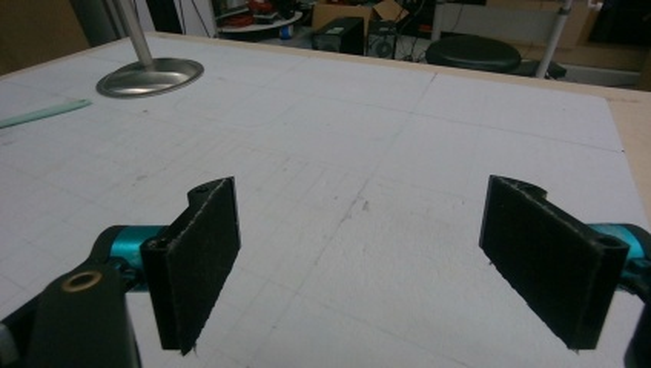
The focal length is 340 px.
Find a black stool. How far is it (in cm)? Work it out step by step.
Pixel: (472, 51)
Edges: (429, 46), (521, 59)
Apparent span = sqrt((521 - 429)^2 + (59 - 46)^2) = 93 px
True span ≈ 30.3 cm
Depth = focal length * true span / apparent span = 340 * 30.3 / 93 = 110.8 cm
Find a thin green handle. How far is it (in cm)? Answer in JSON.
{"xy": [42, 114], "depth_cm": 40.3}
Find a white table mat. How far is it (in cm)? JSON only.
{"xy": [429, 154], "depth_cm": 30.9}
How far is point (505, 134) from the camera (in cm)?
33.1
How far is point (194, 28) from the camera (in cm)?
214.4
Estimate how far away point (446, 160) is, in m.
0.299
